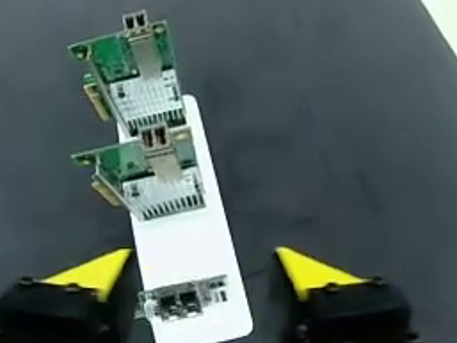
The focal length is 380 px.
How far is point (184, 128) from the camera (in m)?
0.200
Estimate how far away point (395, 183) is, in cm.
31.6
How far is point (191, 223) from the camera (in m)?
0.305
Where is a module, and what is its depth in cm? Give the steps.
Location: (132, 86)
Edges: (83, 83), (174, 65)
Span in pixels = √((174 − 83)² + (83 − 65)²) = 93 px
Real span ≈ 6.6 cm
Distance from the camera = focal length × real span / span in pixels = 380 × 6.6 / 93 = 27.0 cm
